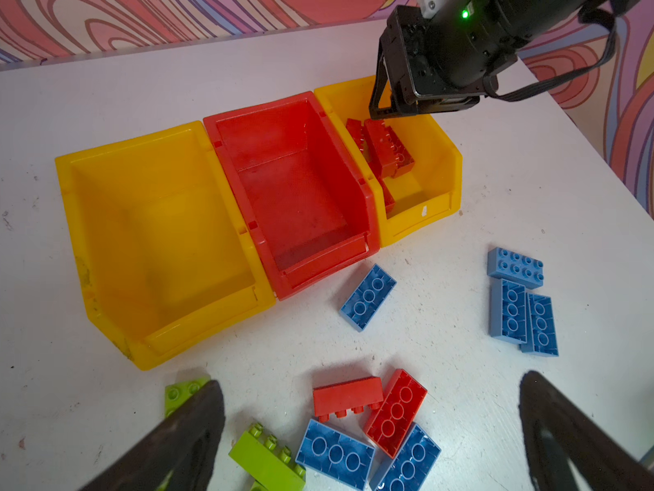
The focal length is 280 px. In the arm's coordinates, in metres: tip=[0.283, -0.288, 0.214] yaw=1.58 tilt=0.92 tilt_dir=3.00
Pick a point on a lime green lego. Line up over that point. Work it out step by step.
Lime green lego: pixel (279, 474)
Going straight down, the gripper lands at: (318, 388)
Offset right in the image ≈ -0.029 m
Offset up in the image ≈ -0.058 m
Image right, in the arm's axes = (cos(yaw), sin(yaw)) = (cos(1.58), sin(1.58)) = (-0.009, 1.000)
Image up, in the arm's axes = (-sin(yaw), cos(yaw)) = (-1.000, -0.009)
Move = offset right · image right + offset up · image up = -0.029 · (-0.009, 1.000) + (-0.058) · (-1.000, -0.009) = (0.058, -0.028) m
New position = tip + move = (0.283, -0.288) + (0.058, -0.028) = (0.341, -0.316) m
Distance to move = √(0.058² + (-0.028)²) = 0.064 m
Lined up already (within 0.02 m)? 0.064 ≥ 0.02, so no
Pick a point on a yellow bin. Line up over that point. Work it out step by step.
Yellow bin: pixel (173, 278)
Going straight down, the gripper lands at: (318, 388)
Offset right in the image ≈ -0.154 m
Offset up in the image ≈ 0.097 m
Image right, in the arm's axes = (cos(yaw), sin(yaw)) = (cos(1.58), sin(1.58)) = (-0.009, 1.000)
Image up, in the arm's axes = (-sin(yaw), cos(yaw)) = (-1.000, -0.009)
Move = offset right · image right + offset up · image up = -0.154 · (-0.009, 1.000) + 0.097 · (-1.000, -0.009) = (-0.096, -0.155) m
New position = tip + move = (0.283, -0.288) + (-0.096, -0.155) = (0.187, -0.443) m
Distance to move = √((-0.096)² + (-0.155)²) = 0.182 m
Lined up already (within 0.02 m)? 0.182 ≥ 0.02, so no
